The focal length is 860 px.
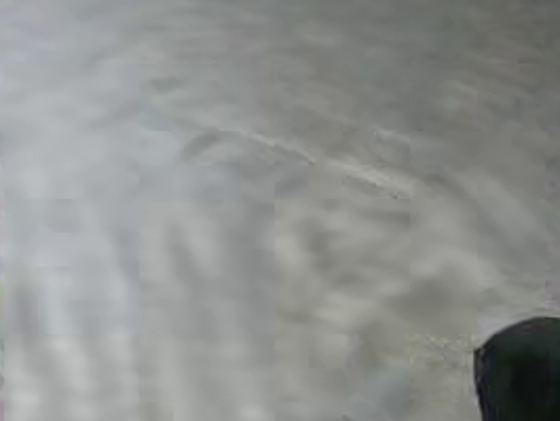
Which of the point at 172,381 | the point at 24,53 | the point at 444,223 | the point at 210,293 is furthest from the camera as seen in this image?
the point at 24,53

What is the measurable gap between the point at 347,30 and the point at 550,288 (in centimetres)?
49.8

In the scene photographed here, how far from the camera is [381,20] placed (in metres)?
1.108

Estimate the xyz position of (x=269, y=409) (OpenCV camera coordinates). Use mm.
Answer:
(-6, 113, 490)

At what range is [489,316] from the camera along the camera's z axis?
60.8cm

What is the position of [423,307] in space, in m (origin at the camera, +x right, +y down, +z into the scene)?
(0.095, 0.067, 0.603)

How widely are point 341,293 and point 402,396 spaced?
3.97 inches

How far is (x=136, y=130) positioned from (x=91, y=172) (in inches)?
3.40

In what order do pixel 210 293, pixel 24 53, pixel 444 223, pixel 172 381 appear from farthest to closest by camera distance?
pixel 24 53
pixel 444 223
pixel 210 293
pixel 172 381

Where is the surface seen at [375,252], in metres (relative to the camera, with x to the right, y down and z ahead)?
(0.067, 0.032, 0.651)

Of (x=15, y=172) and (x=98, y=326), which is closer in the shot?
(x=98, y=326)

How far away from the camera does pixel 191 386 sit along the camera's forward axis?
0.493 m

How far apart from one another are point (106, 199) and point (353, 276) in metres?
0.192

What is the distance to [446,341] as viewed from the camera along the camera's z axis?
57.5 cm

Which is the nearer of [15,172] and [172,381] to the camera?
[172,381]

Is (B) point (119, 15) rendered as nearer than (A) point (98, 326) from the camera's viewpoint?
No

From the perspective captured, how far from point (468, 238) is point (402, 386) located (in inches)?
7.69

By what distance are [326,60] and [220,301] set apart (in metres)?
0.461

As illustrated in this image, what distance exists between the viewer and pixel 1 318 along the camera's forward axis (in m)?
0.513

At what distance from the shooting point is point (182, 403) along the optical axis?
18.89 inches

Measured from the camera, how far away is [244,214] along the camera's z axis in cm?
66.7

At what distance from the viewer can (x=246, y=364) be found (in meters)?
0.519

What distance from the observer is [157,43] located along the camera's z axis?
36.76 inches
